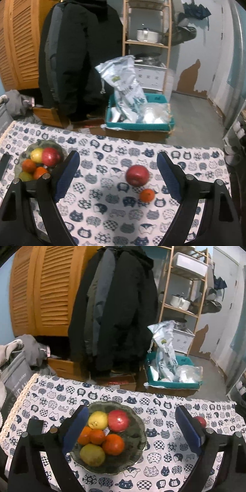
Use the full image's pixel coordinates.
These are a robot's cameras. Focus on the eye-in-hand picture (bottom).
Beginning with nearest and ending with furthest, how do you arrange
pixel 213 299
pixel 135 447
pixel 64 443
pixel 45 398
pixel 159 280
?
pixel 64 443
pixel 135 447
pixel 45 398
pixel 213 299
pixel 159 280

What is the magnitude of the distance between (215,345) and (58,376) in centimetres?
222.3

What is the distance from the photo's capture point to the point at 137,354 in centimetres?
67.0

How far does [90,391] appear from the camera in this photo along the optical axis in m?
0.442

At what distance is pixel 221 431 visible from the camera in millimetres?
325

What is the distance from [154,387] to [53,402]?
488 mm

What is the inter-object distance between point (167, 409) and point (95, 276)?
70.3 cm

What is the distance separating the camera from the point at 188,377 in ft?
2.018

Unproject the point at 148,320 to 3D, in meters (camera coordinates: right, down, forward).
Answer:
(0.134, -0.261, 0.571)

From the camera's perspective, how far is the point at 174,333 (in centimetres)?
71.7

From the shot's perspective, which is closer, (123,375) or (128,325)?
(128,325)

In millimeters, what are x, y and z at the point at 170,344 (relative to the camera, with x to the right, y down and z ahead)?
(292, -159, 672)

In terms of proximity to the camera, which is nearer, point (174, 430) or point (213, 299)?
point (174, 430)

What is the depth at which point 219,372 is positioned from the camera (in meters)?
1.381

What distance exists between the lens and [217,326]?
1.267m

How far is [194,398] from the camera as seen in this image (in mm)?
958

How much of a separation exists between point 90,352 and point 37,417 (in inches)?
17.33
